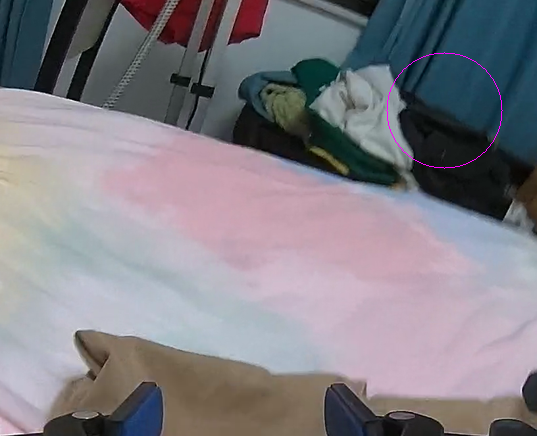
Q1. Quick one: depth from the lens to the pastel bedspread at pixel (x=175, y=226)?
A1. ~39.4 centimeters

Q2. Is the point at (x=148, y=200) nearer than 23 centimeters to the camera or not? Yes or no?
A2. no

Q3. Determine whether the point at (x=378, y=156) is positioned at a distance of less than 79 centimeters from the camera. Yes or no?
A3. no

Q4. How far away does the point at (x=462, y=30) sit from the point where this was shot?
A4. ~161.0 centimeters

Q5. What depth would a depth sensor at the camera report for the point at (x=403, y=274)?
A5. ~48.7 centimeters

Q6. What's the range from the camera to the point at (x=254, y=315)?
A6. ~33.7 centimeters

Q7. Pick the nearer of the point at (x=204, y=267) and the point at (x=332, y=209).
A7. the point at (x=204, y=267)

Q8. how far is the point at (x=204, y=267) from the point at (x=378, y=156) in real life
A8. ~98.4 centimeters

